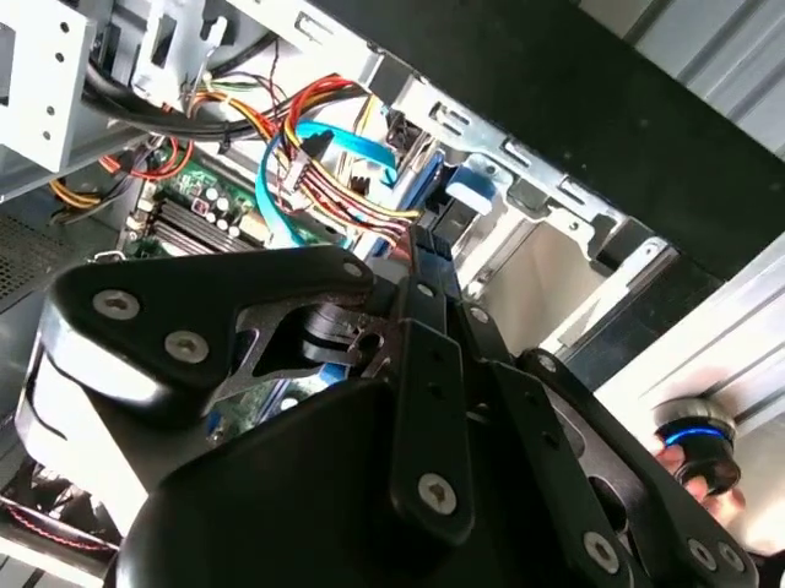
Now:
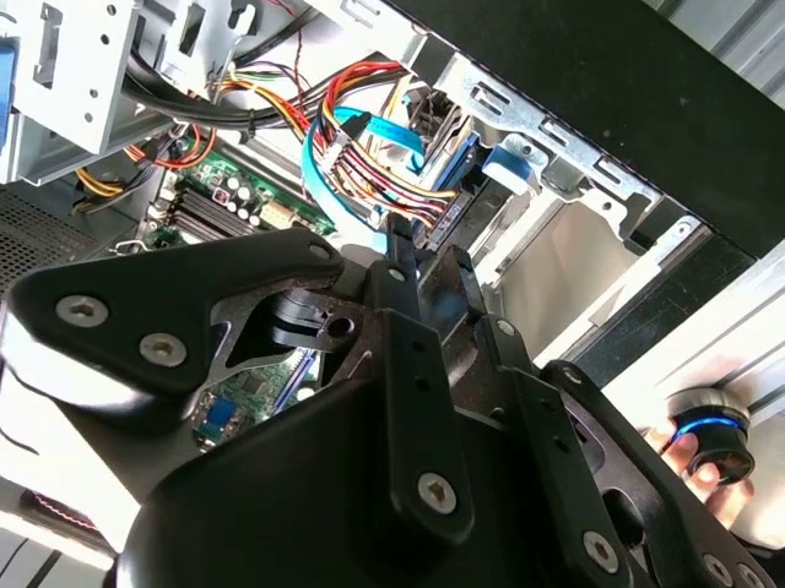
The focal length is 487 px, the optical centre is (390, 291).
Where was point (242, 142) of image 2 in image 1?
[221, 152]
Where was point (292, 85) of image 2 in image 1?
[267, 96]
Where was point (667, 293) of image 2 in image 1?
[636, 314]
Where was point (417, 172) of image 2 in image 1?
[391, 186]
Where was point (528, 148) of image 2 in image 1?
[491, 168]
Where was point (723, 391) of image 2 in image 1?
[708, 402]
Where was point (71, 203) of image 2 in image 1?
[50, 214]
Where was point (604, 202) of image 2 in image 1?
[571, 222]
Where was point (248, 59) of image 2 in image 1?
[225, 69]
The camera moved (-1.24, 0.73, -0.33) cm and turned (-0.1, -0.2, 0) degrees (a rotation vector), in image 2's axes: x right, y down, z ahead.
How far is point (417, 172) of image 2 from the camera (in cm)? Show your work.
In image 1: (391, 186)
Lens distortion: small
With the camera's turn undone = (391, 186) rotated by (0.1, 0.2, 0) degrees = (393, 185)
Disparity in x = 393 - 417 = -24 px
Pixels from centre = 393 - 390 = 3 px
Depth = (focal length × move right - pixels from centre × move ahead) / disparity = (487 × (-1.24) - 3 × (-0.33)) / (-24) = (-603.88 - (-0.99)) / (-24) = -602.89 / (-24) = 25.1 cm
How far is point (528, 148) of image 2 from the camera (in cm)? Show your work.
In image 1: (491, 168)
Lens distortion: small
With the camera's turn undone = (491, 168) rotated by (0.1, 0.2, 0) degrees = (493, 167)
Disparity in x = 493 - 528 = -35 px
Pixels from centre = 493 - 390 = 103 px
Depth = (focal length × move right - pixels from centre × move ahead) / disparity = (487 × (-1.24) - 103 × (-0.33)) / (-35) = (-603.88 - (-33.99)) / (-35) = -569.89 / (-35) = 16.3 cm
